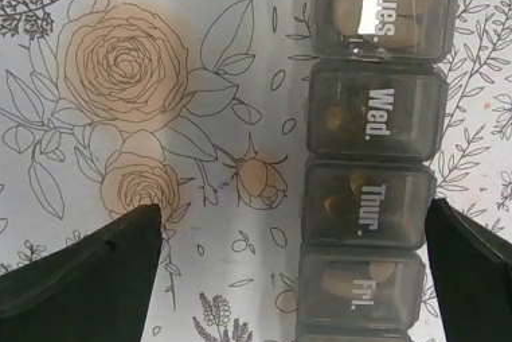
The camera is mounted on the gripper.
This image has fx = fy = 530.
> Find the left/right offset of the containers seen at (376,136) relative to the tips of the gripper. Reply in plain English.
Probably 2.4 cm right.
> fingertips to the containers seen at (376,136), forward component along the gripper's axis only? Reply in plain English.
Roughly 1.9 cm ahead of the tips.
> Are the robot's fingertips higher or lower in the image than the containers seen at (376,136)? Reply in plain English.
The robot's fingertips are lower in the image.
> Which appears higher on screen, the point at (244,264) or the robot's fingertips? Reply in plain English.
In the camera image, the robot's fingertips appear higher than the point at (244,264).
